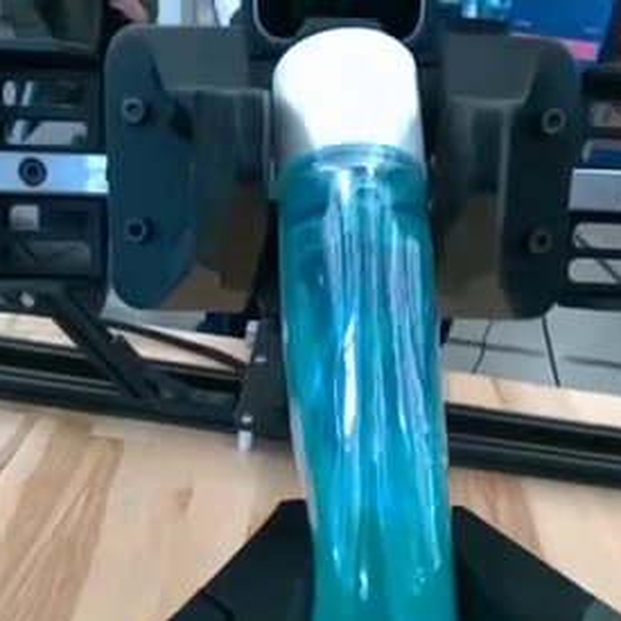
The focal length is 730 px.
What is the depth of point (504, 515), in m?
0.553
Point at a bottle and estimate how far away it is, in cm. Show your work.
Position in the image: (357, 272)
Edges: (285, 368), (436, 357)
Span in pixels = √((436 − 285)² + (368 − 357)²) = 151 px
Actual span ≈ 2.0 cm
Distance from the camera = focal length × actual span / span in pixels = 730 × 2.0 / 151 = 9.7 cm
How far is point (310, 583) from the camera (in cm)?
8.1
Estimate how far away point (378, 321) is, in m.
0.095
